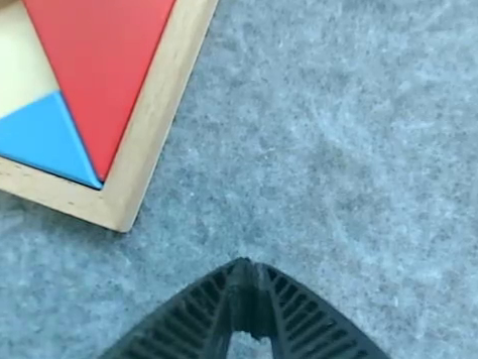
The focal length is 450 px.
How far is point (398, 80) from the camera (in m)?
0.142
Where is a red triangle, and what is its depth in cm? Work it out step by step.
Pixel: (100, 13)
Edge pixels: (30, 16), (149, 62)
Span in pixels = √((149 − 30)² + (62 − 16)²) = 128 px
True span ≈ 4.1 cm
Distance from the camera = focal length × true span / span in pixels = 450 × 4.1 / 128 = 14.4 cm
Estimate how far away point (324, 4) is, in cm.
14.7
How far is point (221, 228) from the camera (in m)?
0.139
